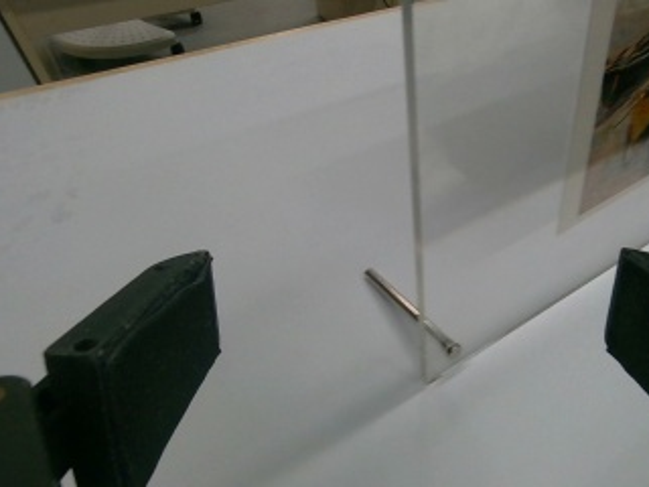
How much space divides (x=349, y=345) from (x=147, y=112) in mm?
272

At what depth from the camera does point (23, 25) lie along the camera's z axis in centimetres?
116.5

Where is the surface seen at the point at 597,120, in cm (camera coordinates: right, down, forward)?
(11.0, -5.0, 16.7)

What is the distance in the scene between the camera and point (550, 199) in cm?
17.8

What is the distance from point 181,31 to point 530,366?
208.9 centimetres

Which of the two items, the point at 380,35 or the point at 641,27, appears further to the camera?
the point at 380,35

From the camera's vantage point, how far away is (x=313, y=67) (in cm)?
41.7

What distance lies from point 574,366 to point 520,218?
0.271ft

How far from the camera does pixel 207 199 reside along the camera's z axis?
29.4 centimetres

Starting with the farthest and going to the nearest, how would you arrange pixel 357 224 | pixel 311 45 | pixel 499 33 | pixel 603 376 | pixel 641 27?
1. pixel 311 45
2. pixel 357 224
3. pixel 603 376
4. pixel 641 27
5. pixel 499 33

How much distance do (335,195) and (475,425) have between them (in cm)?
16.4

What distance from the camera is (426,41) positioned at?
0.114 m

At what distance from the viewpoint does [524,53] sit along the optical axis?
0.132m

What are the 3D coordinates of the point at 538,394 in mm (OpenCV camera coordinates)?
(96, 68, 190)

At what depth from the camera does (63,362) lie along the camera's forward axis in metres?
0.062

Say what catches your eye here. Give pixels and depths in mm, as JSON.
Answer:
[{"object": "pin", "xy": [406, 307], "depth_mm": 225}]

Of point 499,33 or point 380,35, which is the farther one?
point 380,35

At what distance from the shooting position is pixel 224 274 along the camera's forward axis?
25.0cm
